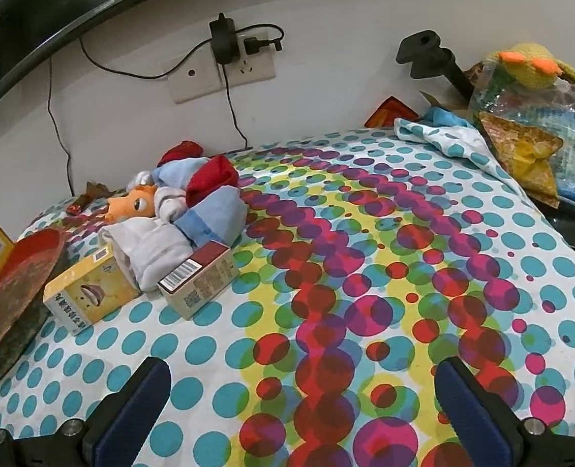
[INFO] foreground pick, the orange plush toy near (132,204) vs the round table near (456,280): The round table
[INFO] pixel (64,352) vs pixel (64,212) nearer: Pixel (64,352)
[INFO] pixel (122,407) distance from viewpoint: 7.0 centimeters
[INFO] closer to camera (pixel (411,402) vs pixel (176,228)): Pixel (411,402)
